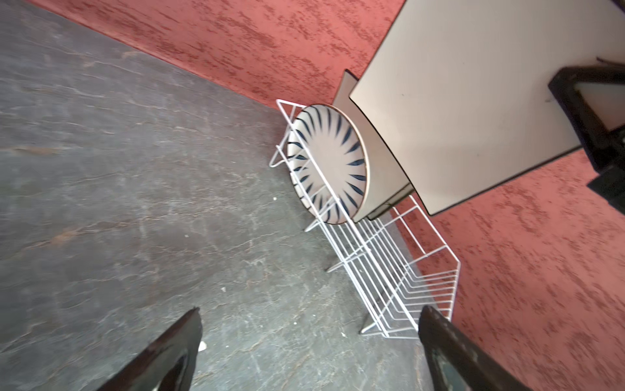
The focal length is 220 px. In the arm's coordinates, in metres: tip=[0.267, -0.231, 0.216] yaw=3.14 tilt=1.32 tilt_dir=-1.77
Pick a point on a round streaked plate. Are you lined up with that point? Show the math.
Round streaked plate: at (326, 131)
Going straight down, the gripper lands at: (173, 383)
Gap right in the image ≈ 0.081 m
Gap up in the image ≈ 0.304 m
Image right, in the arm's axes = (cos(yaw), sin(yaw)) = (cos(3.14), sin(3.14)) = (-1.000, 0.002)
Image up, in the arm's axes = (-sin(yaw), cos(yaw)) = (-0.002, -1.000)
Move = gap right * image right + gap up * image up = 0.081 * (-1.000, 0.002) + 0.304 * (-0.002, -1.000) = (-0.082, -0.304) m
New position = tip + move = (0.267, -0.231) + (-0.082, -0.304) = (0.185, -0.535) m
Distance to move = sqrt((-0.082)^2 + (-0.304)^2) = 0.315 m
Lined up (within 0.02 m)? 0.315 >= 0.02, so no
